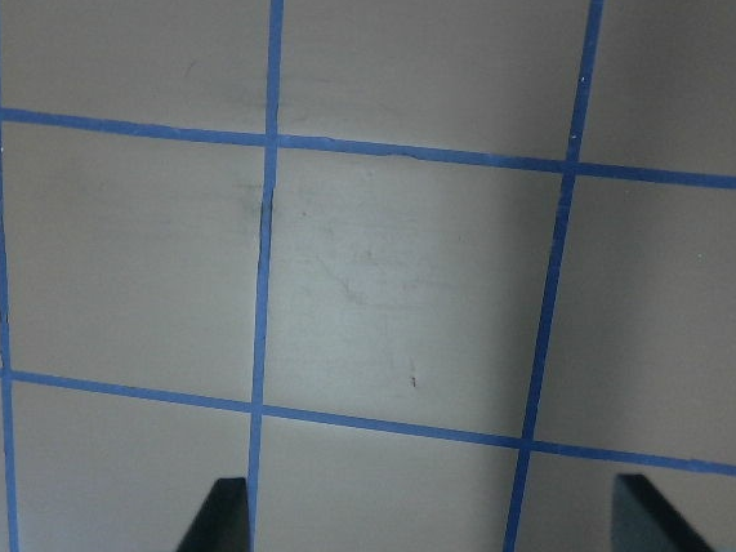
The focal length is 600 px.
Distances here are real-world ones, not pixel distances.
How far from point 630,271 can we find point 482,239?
121 millimetres

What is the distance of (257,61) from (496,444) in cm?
37.9

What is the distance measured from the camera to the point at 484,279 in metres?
0.491

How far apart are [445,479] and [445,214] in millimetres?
237

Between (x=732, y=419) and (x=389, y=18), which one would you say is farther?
(x=732, y=419)

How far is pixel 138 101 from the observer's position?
49.5cm

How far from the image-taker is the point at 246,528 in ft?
0.480

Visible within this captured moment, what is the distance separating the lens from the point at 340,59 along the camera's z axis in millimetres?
468

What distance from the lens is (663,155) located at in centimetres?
45.3

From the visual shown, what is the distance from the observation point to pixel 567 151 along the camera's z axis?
0.462 meters

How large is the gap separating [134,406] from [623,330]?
43.8cm

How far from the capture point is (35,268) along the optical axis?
539 mm

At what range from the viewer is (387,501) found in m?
0.545

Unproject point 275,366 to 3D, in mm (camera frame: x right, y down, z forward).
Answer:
(-82, 81, 531)

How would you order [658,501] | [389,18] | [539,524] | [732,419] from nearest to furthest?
[658,501] → [389,18] → [732,419] → [539,524]

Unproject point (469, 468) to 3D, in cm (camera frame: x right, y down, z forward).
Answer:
(9.0, 17.1, 52.8)

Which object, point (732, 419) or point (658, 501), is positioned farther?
point (732, 419)

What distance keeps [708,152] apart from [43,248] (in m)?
0.559

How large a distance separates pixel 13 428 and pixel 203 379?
0.201m

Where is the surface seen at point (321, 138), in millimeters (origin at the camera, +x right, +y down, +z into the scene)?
(-37, -111, 483)

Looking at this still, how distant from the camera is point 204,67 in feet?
1.584

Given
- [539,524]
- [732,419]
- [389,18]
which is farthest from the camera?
[539,524]

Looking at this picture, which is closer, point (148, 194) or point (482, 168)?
point (482, 168)
